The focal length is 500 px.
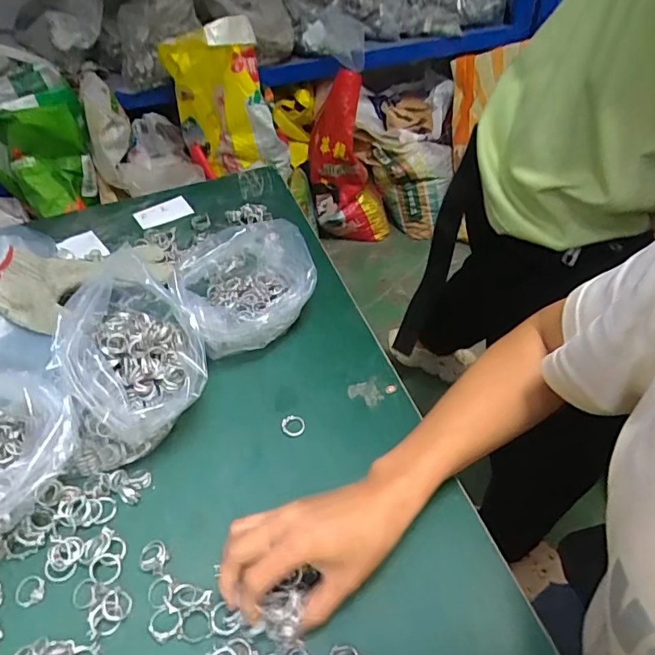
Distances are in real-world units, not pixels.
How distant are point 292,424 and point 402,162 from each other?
1.533 metres

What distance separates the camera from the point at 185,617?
0.349 metres

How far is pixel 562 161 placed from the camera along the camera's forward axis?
0.469 m

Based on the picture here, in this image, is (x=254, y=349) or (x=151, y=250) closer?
(x=254, y=349)

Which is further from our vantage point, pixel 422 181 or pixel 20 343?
pixel 422 181

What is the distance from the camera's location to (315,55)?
5.576ft

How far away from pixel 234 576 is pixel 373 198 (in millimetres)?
1652

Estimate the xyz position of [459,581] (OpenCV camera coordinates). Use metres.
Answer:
(0.097, 0.187, 0.369)

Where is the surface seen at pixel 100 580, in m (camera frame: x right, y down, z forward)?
(-0.170, 0.189, 0.375)

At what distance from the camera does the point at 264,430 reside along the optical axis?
45.5 cm

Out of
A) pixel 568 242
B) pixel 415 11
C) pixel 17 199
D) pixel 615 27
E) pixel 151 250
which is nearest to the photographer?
pixel 615 27

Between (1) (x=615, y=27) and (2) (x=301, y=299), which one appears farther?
(2) (x=301, y=299)

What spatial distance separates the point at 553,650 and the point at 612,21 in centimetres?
46.7

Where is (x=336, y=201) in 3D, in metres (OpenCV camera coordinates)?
(0.033, -0.452, 1.809)

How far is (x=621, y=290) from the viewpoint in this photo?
316mm

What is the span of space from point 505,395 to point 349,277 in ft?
4.430

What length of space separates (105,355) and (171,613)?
216mm

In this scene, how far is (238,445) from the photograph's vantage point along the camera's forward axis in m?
0.444

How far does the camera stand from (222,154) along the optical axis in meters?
1.496

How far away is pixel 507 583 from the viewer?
36.2 centimetres

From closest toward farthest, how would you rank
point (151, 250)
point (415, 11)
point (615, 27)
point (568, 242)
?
point (615, 27) → point (568, 242) → point (151, 250) → point (415, 11)

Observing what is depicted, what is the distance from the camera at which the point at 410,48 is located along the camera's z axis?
1.708 m
